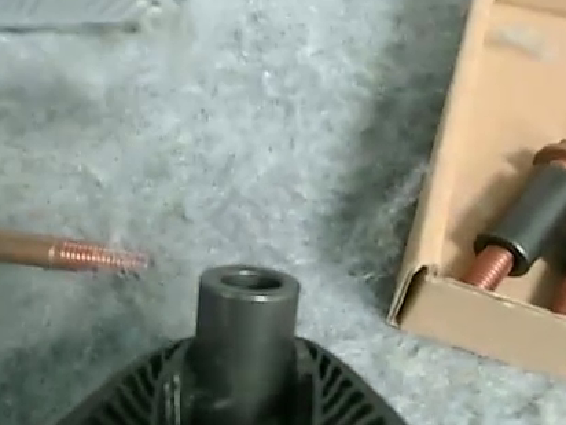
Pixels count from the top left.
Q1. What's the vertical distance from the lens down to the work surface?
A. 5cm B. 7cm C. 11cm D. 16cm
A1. D

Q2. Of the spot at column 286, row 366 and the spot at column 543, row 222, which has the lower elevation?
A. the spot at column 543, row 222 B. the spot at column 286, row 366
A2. A

